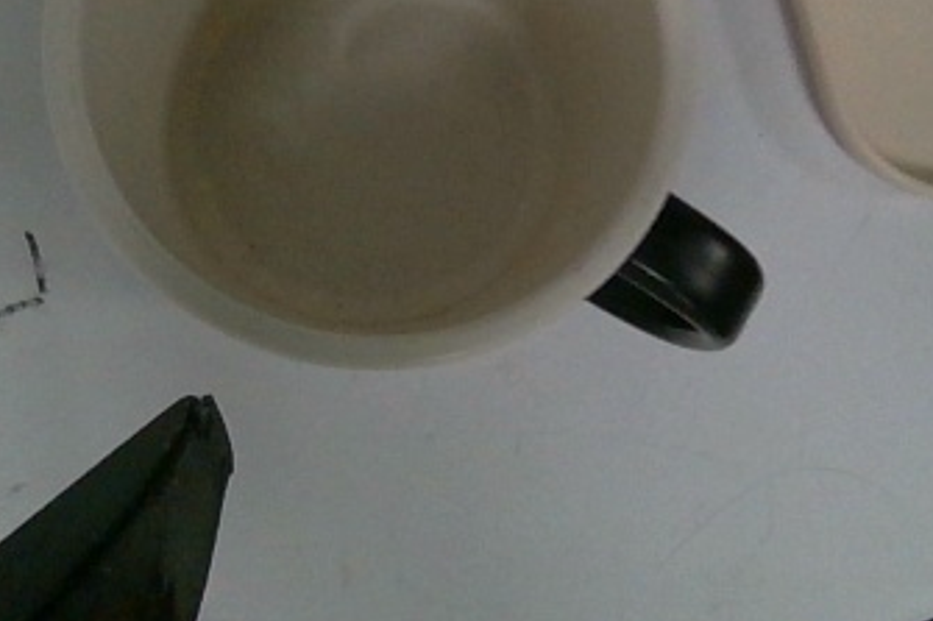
<question>The mug seen at (369,51), relative to the gripper: left side or right side?</question>
<answer>left</answer>
<question>How much does the wrist need to advance for the fingertips to be even with the mug seen at (369,51)?</question>
<answer>6.0 in</answer>
